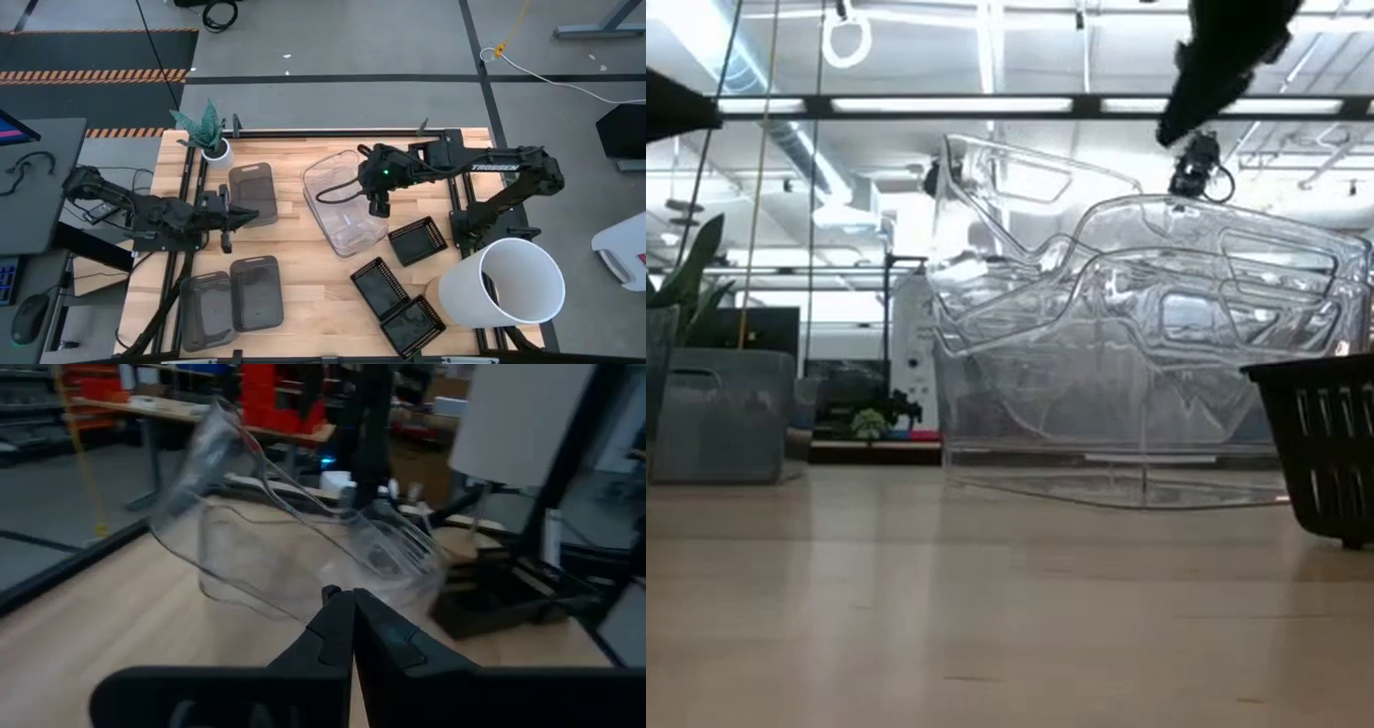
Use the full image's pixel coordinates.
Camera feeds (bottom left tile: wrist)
[request] I want the depth gap: how far behind point (111, 609) is point (102, 460)?
[1] 3.119 m
[2] 5.085 m
[reply] 1
[request] distance camera point (535, 386)
[1] 0.719 m
[2] 0.487 m
[reply] 2
[request] point (181, 700) vs point (261, 403), which is further away
[1] point (261, 403)
[2] point (181, 700)
[reply] 1
[request] Please compare point (558, 497) and point (8, 541) and say which is nearer to the camera.
[1] point (558, 497)
[2] point (8, 541)
[reply] 1
